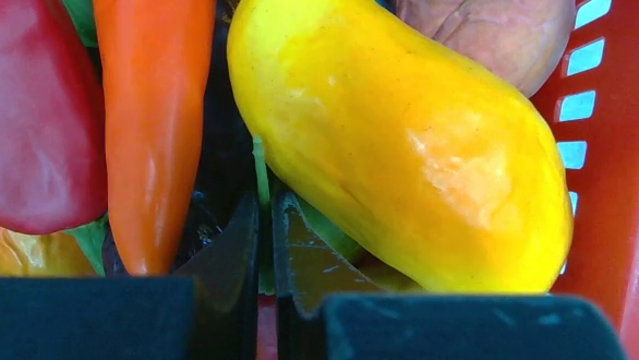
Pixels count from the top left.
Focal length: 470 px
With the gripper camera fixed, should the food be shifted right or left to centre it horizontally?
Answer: Right.
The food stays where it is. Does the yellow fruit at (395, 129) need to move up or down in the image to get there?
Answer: Up.
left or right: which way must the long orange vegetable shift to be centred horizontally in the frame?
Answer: Right.
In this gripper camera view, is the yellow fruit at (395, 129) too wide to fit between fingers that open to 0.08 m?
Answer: No.
